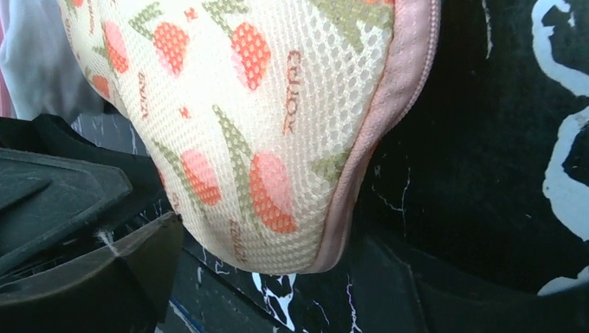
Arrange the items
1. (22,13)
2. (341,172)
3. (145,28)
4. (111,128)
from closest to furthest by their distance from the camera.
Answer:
(341,172) → (145,28) → (22,13) → (111,128)

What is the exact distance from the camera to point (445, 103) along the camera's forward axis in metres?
0.120

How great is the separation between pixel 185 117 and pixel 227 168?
0.094 feet

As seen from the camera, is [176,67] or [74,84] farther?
[74,84]

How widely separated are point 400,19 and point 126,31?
125 millimetres

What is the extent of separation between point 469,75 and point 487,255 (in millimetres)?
56

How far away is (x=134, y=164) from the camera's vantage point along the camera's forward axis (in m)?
0.264

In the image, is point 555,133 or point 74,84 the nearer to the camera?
point 555,133

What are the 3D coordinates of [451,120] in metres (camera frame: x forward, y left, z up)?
(0.120, -0.049, 0.014)

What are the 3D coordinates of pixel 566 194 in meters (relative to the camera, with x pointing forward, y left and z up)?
(0.100, -0.072, -0.007)

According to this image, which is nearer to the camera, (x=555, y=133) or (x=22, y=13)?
(x=555, y=133)

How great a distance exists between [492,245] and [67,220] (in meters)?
0.174

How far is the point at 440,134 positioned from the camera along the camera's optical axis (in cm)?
12.4

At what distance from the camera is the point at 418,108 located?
0.419 feet

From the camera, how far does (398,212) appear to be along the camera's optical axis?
0.141m

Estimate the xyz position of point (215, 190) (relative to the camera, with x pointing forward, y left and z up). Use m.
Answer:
(0.139, 0.030, -0.009)

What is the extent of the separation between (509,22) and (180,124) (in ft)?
0.371

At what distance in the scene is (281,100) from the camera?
109 mm

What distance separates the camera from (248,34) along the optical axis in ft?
0.370

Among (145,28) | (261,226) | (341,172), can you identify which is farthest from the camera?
(145,28)

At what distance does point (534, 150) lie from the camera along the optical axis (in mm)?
104

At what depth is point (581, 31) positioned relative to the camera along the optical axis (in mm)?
93

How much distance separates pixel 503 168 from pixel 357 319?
95 millimetres
